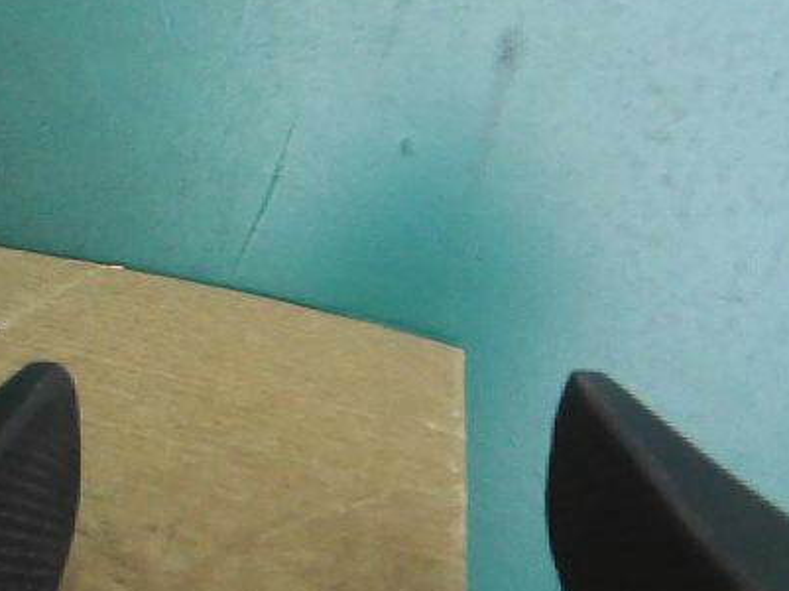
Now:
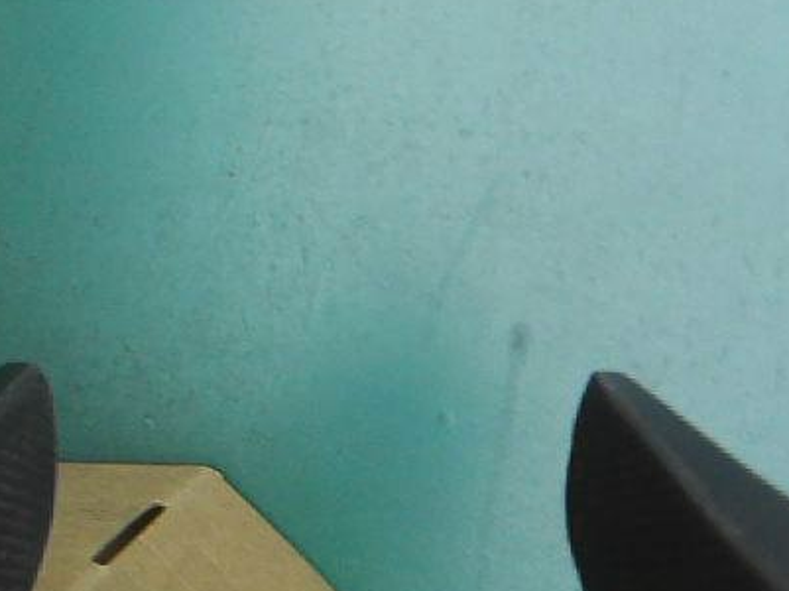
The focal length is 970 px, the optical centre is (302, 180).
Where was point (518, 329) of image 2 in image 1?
[509, 38]
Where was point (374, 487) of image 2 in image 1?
[313, 223]
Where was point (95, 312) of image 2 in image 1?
out of view
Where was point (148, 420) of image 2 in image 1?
[43, 133]
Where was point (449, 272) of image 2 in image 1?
out of view
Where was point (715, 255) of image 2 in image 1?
out of view
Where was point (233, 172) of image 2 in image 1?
out of view
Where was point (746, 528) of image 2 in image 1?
on the gripper
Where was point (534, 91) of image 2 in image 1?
out of view
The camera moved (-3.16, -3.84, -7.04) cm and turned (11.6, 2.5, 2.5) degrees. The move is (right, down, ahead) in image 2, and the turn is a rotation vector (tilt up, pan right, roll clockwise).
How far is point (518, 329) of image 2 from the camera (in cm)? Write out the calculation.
Match in image 1: (509, 38)
Lens distortion: small
Without the rotation = (509, 38) rotated by (-11.6, -2.5, -2.5) degrees = (461, 228)
Shift in y = 228 - 329 = -101 px
Pixels from centre = 228 - 180 = 48 px
Depth = (focal length · move down - pixels from centre · move ahead) / shift = (970 · (-3.84) - 48 · (-7.04)) / (-101) = (-3724.8 - (-337.92)) / (-101) = -3386.88 / (-101) = 33.5 cm
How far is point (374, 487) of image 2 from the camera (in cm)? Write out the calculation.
Match in image 1: (313, 223)
Lens distortion: small
Without the rotation = (313, 223) rotated by (-11.6, -2.5, -2.5) degrees = (277, 425)
Shift in x = 277 - 374 = -97 px
Pixels from centre = 277 - 302 = -25 px
Depth = (focal length · move right - pixels from centre · move ahead) / shift = (970 · (-3.16) - (-25) · (-7.04)) / (-97) = (-3065.2 - 176) / (-97) = -3241.2 / (-97) = 33.4 cm
